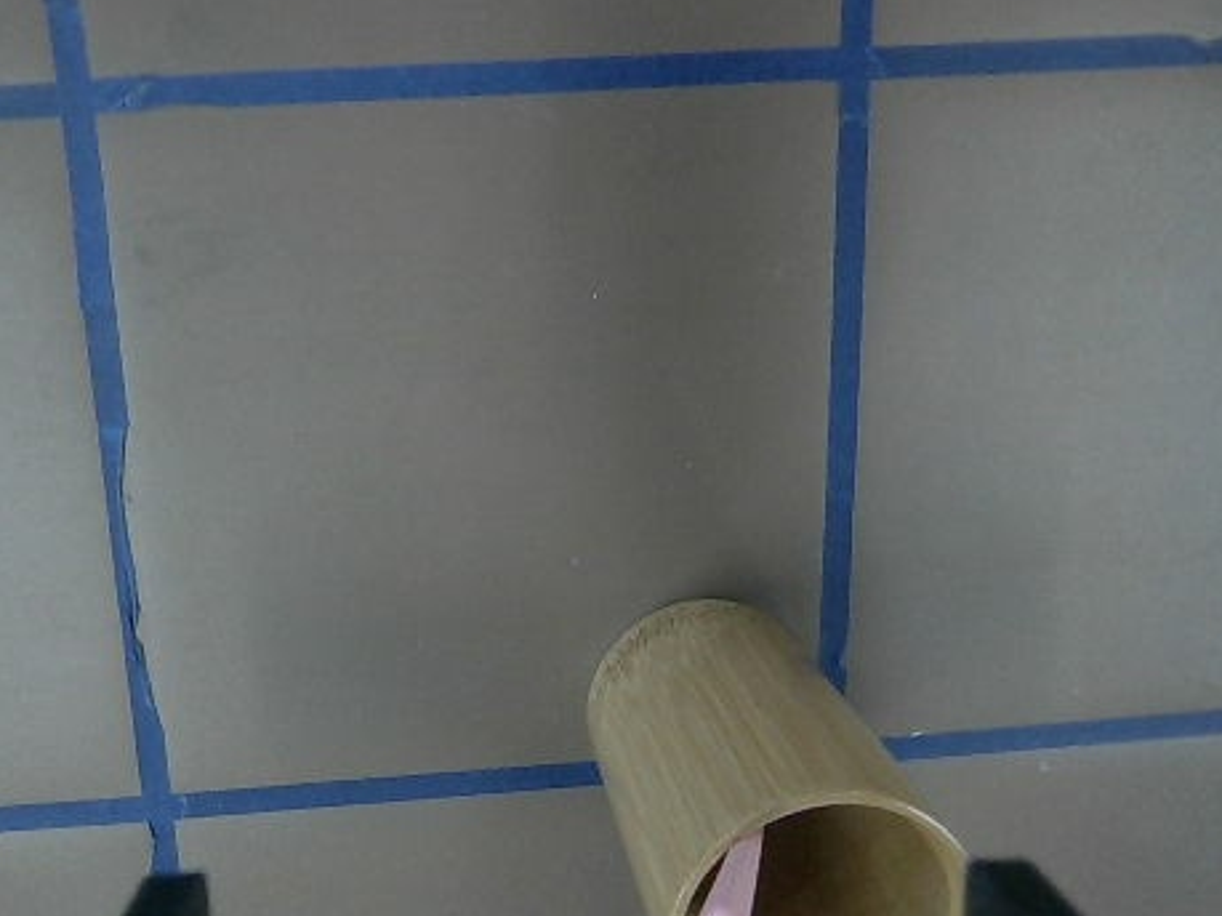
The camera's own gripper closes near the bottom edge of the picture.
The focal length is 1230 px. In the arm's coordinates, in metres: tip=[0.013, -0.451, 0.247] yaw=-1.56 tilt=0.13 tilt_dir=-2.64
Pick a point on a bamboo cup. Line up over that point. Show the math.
Bamboo cup: at (722, 733)
Where the gripper would land: (476, 465)
Error right in the image ≈ 0.062 m
Error up in the image ≈ -0.060 m
Image right, in the arm's axes = (cos(yaw), sin(yaw)) = (cos(-1.56), sin(-1.56)) = (0.011, -1.000)
Image up, in the arm's axes = (-sin(yaw), cos(yaw)) = (1.000, 0.011)
Move = error right × image right + error up × image up = 0.062 × (0.011, -1.000) + (-0.060) × (1.000, 0.011) = (-0.059, -0.063) m
Goal = tip + move = (0.013, -0.451) + (-0.059, -0.063) = (-0.046, -0.514) m
Distance to move = √((-0.059)² + (-0.063)²) = 0.086 m
Lined up to begin with (within 0.02 m)? 0.086 ≥ 0.02, so no
